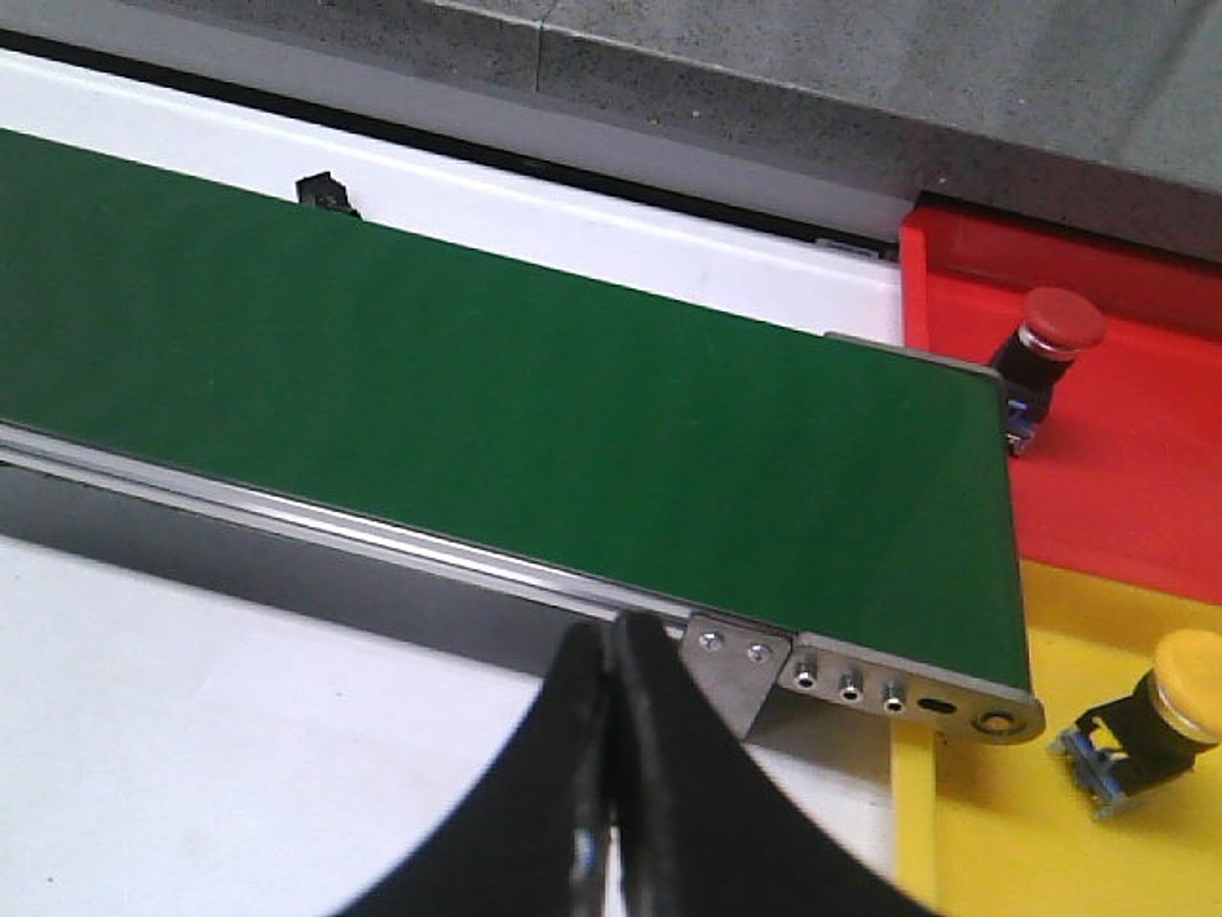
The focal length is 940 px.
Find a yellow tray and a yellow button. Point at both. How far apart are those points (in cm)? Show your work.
Yellow tray: pixel (999, 835), depth: about 33.1 cm
Yellow button: pixel (1186, 654), depth: about 30.2 cm
Offset across the image: about 8.5 cm
Depth offset = 33.1 - 30.2 = 2.9 cm
Total distance = sqrt(offset across the image^2 + depth offset^2) = sqrt(8.5^2 + 2.9^2) = 9.0 cm
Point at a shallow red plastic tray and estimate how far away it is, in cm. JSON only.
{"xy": [1117, 482], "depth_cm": 45.6}
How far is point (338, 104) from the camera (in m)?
0.58
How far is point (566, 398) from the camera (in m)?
0.35
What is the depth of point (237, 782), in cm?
31.2
